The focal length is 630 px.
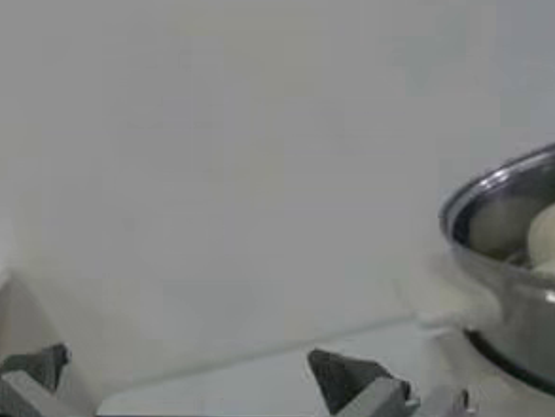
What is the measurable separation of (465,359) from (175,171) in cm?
40.5

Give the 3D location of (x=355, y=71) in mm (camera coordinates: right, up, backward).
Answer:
(81, 150, -706)

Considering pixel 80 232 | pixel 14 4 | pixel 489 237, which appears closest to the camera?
pixel 489 237

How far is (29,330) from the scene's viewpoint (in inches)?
30.40

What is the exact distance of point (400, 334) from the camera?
754 mm

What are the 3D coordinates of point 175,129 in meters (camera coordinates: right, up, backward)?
(-0.120, 0.091, -0.715)

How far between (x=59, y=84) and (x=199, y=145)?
0.179 meters

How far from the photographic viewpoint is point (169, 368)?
0.791 metres

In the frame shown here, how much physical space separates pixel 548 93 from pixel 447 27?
0.128 m

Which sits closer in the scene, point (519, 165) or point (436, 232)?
point (519, 165)

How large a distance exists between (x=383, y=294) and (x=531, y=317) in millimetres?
416

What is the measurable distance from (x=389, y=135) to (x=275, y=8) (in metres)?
0.188

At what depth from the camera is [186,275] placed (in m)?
0.760

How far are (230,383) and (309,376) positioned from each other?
0.096 metres

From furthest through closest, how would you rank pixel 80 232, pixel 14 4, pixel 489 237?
pixel 80 232 → pixel 14 4 → pixel 489 237

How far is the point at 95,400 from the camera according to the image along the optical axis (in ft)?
2.624

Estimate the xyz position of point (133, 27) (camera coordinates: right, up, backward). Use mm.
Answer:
(-163, 204, -685)

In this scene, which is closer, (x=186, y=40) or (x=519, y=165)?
(x=519, y=165)

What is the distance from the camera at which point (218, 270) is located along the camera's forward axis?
760mm

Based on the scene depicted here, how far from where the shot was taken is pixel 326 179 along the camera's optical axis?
0.736 m

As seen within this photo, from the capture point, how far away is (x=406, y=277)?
0.439m

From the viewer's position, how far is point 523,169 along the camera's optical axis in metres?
0.524
